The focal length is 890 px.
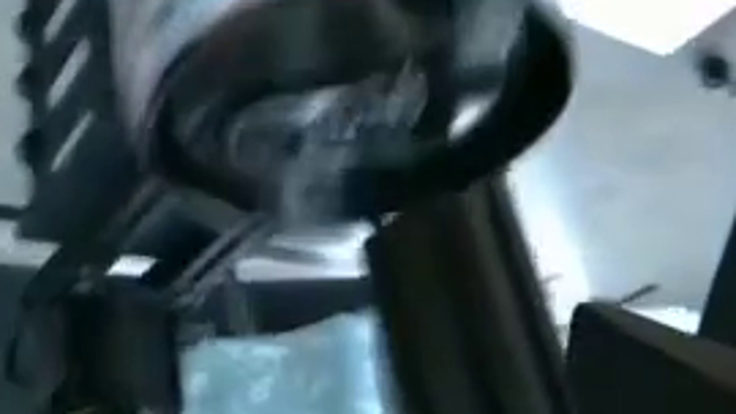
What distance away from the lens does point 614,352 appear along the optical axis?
104mm

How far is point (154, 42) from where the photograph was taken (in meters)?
0.101

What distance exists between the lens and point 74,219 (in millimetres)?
414

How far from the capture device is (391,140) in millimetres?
119

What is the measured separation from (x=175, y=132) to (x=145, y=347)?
0.358 meters

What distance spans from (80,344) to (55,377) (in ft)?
0.070

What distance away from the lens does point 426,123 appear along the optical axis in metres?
0.118

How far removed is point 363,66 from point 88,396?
356mm

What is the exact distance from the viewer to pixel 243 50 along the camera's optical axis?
99 mm

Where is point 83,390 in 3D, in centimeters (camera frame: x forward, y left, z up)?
(42.0, 14.0, -9.1)

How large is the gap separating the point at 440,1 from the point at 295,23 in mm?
16

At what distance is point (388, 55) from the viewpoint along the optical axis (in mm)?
105

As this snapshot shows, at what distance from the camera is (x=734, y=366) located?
9.3cm

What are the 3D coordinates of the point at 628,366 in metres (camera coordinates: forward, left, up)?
(0.102, -0.027, -0.017)

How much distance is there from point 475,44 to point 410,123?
1.5 cm

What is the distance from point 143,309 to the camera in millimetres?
451

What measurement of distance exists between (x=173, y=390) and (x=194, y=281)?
0.190ft

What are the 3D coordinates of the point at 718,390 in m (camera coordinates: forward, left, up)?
(0.089, -0.031, -0.017)
